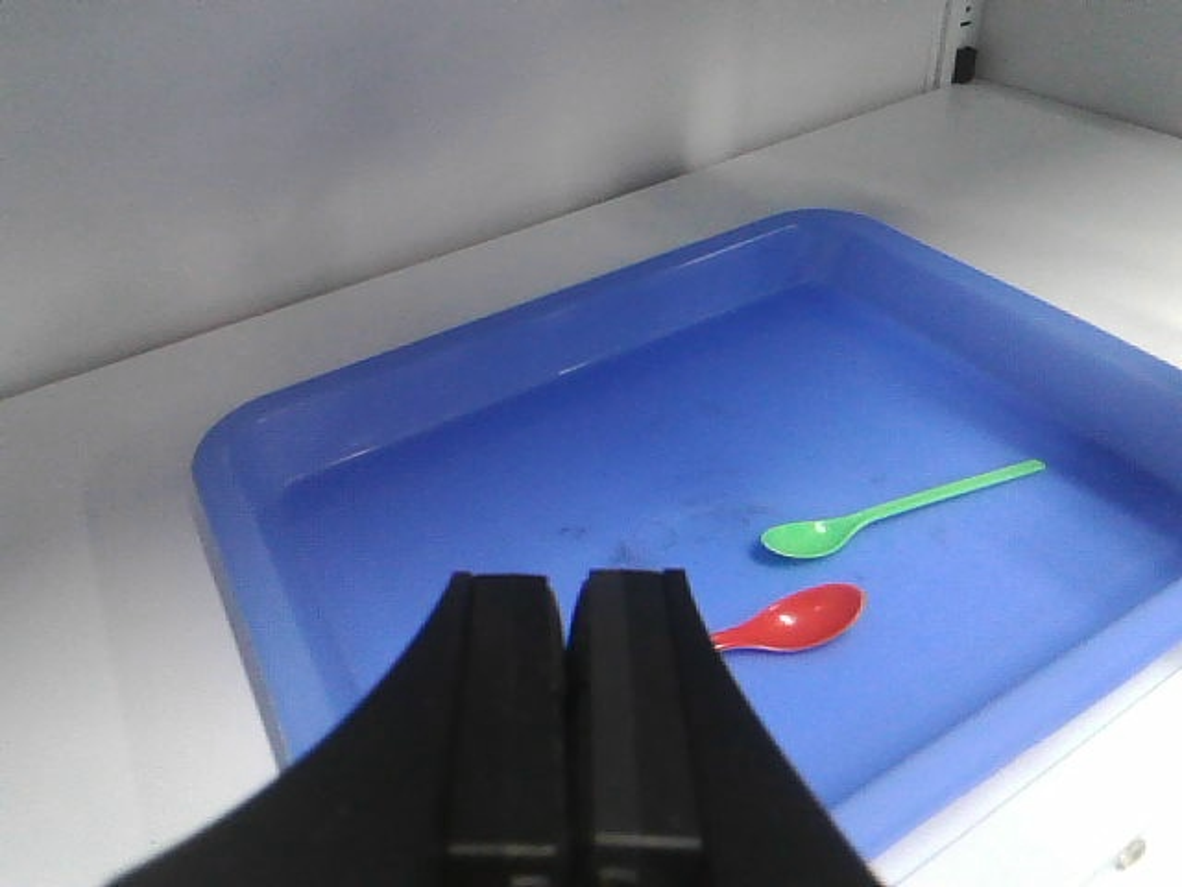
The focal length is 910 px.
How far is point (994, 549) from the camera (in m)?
0.30
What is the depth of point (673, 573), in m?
0.12
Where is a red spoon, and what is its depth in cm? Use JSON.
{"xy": [809, 618], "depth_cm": 28.1}
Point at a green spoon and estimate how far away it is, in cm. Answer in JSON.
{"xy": [806, 536], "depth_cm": 30.8}
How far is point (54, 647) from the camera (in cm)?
31.1
